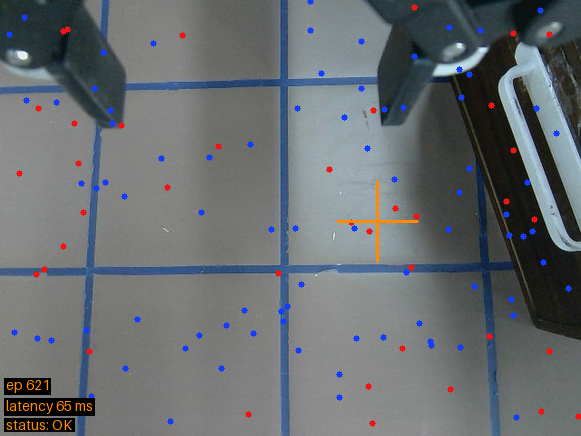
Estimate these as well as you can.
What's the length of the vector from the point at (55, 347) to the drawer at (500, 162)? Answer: About 21.6 in
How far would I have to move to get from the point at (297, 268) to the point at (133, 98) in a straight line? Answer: About 11.8 in
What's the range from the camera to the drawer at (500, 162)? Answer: About 18.1 in
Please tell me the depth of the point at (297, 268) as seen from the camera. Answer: About 19.8 in
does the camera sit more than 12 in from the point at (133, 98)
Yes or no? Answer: Yes
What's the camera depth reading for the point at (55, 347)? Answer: About 19.7 in
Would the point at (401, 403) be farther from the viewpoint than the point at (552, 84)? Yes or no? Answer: Yes
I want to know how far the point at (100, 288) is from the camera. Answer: About 20.0 in
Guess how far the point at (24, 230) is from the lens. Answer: About 20.6 in
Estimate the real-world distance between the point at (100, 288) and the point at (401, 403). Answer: About 14.8 in
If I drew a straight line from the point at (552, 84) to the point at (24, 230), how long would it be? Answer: About 22.8 in
